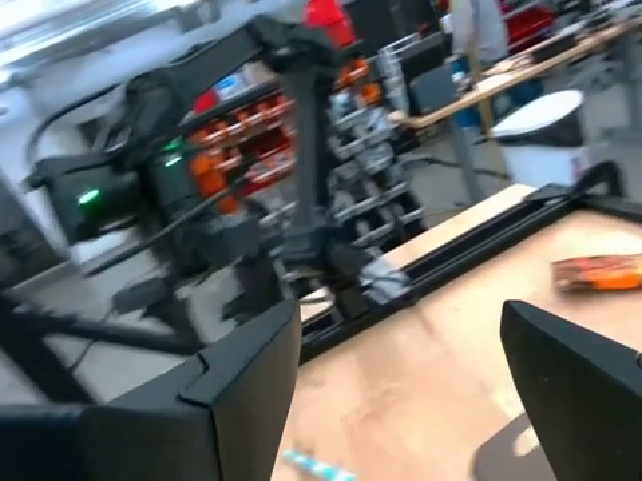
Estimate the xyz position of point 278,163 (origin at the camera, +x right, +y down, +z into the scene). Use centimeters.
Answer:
(-20.2, -37.8, 215.5)

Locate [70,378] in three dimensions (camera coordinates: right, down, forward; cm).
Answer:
(-29.5, 16.4, 53.3)

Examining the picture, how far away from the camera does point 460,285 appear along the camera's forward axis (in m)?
0.582

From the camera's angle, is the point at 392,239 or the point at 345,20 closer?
the point at 345,20

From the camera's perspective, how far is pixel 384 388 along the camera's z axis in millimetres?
476

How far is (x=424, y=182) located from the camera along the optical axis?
11.709 ft

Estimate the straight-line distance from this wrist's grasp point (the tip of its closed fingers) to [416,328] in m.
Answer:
0.458

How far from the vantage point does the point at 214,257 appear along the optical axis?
1.403 feet

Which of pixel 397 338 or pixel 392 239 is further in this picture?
pixel 392 239

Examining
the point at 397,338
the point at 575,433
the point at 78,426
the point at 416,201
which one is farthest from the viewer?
the point at 416,201

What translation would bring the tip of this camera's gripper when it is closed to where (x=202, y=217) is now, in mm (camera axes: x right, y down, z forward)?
(-135, -42, 326)

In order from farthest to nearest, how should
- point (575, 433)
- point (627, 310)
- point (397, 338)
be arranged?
1. point (397, 338)
2. point (627, 310)
3. point (575, 433)

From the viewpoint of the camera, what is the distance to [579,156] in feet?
6.472

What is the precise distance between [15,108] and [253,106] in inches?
146.93

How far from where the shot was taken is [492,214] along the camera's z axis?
27.88 inches

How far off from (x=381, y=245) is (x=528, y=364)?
222.3 centimetres

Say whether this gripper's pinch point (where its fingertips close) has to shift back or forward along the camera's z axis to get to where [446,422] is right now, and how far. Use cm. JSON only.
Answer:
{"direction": "forward", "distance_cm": 28.9}

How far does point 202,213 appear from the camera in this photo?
0.434 meters

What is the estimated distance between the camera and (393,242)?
2.295 metres

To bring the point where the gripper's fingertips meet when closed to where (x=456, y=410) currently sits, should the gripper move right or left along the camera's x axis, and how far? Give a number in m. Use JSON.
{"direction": "right", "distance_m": 0.111}

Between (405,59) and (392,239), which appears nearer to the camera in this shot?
(405,59)

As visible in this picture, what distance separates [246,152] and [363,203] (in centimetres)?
63.1

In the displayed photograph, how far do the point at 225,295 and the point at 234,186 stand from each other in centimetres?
109.7

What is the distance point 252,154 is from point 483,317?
181.3 centimetres

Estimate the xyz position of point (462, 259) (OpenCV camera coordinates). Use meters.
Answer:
(0.203, 0.028, 0.604)

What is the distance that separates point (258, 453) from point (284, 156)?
7.009 feet

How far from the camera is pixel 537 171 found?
6.440 ft
